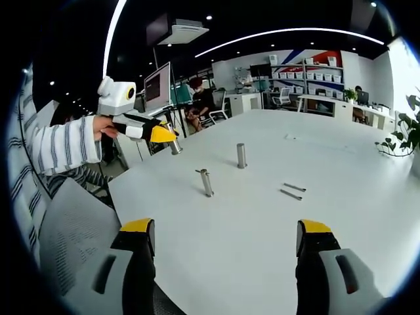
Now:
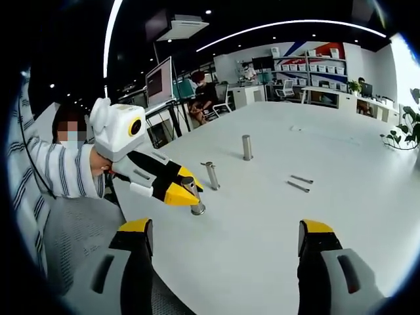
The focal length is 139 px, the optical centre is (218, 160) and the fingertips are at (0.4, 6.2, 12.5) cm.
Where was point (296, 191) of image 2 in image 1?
[289, 199]
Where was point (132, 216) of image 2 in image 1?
[129, 218]
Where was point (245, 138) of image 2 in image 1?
[239, 146]
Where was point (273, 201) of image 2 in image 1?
[266, 208]
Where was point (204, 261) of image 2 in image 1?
[200, 264]
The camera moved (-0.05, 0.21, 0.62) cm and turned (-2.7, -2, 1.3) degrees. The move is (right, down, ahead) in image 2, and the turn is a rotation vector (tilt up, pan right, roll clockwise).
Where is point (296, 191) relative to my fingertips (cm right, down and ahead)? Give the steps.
In image 1: (289, 199)
Lens distortion: too large to triangulate
Estimated depth ~ 23.1 cm
Right of the camera ~ 14.9 cm
Down from the camera ~ 5.9 cm
Offset = (right, down, depth) - fingertips = (14.9, 5.9, 23.1) - (0.4, 6.2, 12.5) = (14.5, -0.3, 10.6) cm
Between the fingers? no
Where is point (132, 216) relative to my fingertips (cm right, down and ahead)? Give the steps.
In image 1: (129, 218)
Lens distortion: too large to triangulate
Estimated depth ~ 25.0 cm
Right of the camera ~ -19.6 cm
Down from the camera ~ 12.8 cm
Offset = (right, down, depth) - fingertips = (-19.6, 12.8, 25.0) - (0.4, 6.2, 12.5) = (-20.0, 6.6, 12.5) cm
Between the fingers? no
